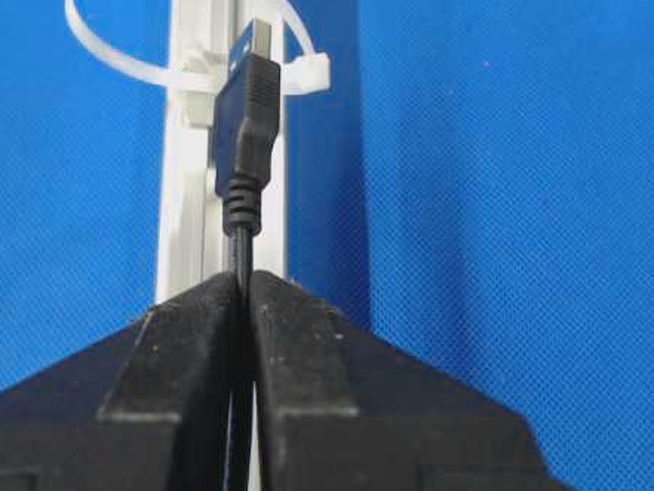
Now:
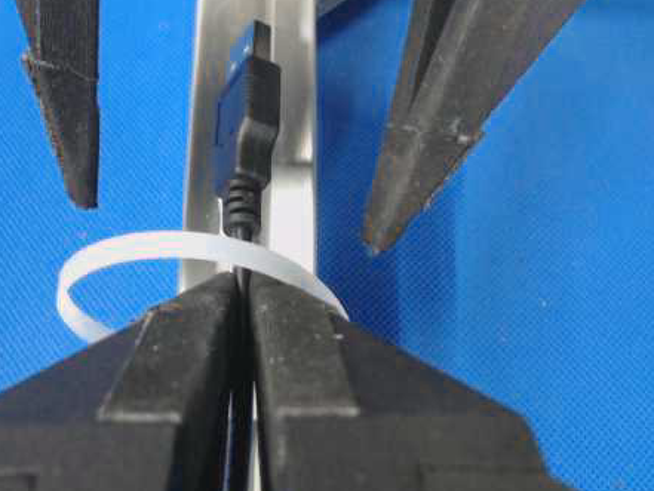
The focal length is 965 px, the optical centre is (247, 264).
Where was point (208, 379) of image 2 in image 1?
on the gripper
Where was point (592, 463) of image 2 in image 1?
[524, 183]
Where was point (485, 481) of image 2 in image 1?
on the gripper
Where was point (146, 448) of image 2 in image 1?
on the gripper
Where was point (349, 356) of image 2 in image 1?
on the gripper
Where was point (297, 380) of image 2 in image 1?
on the gripper
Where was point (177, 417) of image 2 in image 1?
on the gripper
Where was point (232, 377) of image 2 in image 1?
on the gripper
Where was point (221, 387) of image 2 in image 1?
on the gripper
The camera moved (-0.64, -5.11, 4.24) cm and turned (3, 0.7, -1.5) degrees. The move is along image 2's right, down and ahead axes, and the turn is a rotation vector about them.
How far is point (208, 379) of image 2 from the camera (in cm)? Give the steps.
Same point in image 1: it moves with the camera, so can't triangulate
Depth ≈ 11.4 cm
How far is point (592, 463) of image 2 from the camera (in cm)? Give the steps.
Same point in image 1: (524, 183)
Lens distortion: small
Corrected for the turn = (524, 183) rotated by (-3, -0.7, 1.5) degrees = (512, 241)
Disparity in y = 241 − 463 = -222 px
Pixels from centre = 241 − 264 = -23 px
Depth = (focal length × move down − pixels from centre × move ahead) / disparity = (965 × (-5.11) − (-23) × 4.24) / (-222) = (-4931.15 − (-97.52)) / (-222) = -4833.63 / (-222) = 21.8 cm
